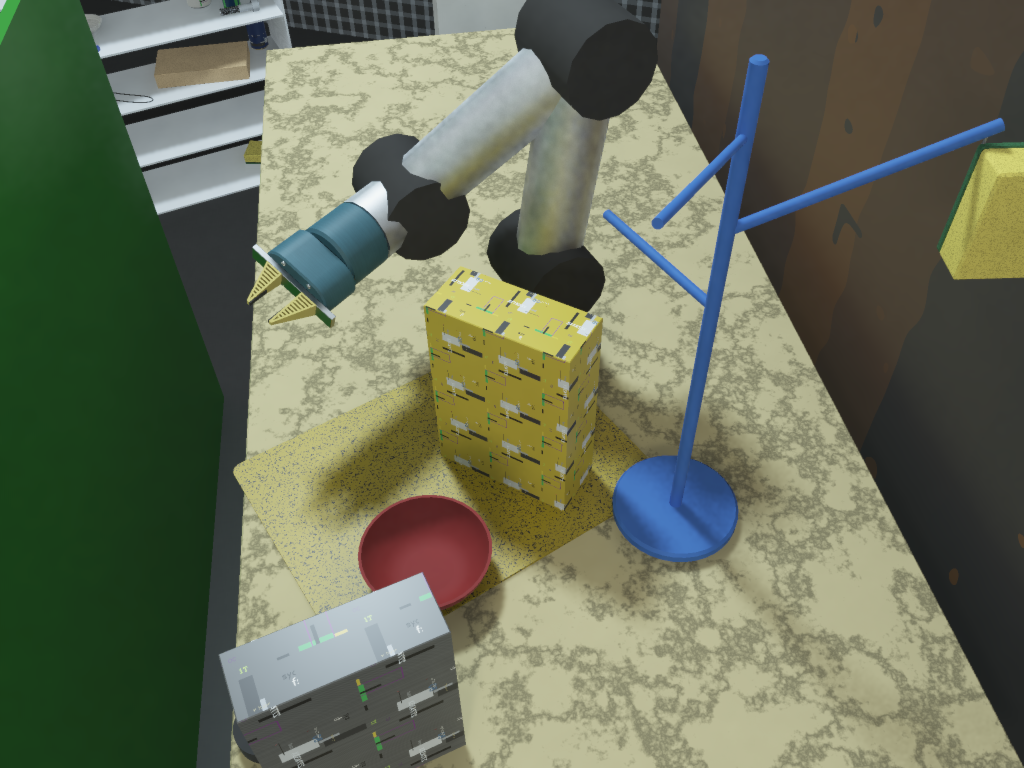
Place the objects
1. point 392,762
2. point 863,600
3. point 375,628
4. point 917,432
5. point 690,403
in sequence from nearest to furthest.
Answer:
point 375,628 < point 392,762 < point 690,403 < point 863,600 < point 917,432

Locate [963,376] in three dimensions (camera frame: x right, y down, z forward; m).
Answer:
(0.442, -0.007, 0.914)

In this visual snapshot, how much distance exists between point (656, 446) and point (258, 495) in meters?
0.439

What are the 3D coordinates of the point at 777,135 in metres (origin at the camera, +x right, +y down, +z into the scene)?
(0.366, -0.343, 1.287)

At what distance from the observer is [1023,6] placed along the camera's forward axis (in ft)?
2.505

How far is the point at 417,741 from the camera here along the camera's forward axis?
771 mm

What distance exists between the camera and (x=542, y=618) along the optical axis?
902mm

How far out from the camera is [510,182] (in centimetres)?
139.0

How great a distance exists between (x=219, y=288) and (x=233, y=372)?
340mm

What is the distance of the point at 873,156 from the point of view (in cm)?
103.4

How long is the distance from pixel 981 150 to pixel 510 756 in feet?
2.006

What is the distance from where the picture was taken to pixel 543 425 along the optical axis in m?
0.899

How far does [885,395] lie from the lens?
1.075 meters

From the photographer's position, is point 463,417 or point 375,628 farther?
point 463,417

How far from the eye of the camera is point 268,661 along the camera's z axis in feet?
2.153

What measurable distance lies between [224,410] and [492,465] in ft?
4.790

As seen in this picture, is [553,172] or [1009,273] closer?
[1009,273]
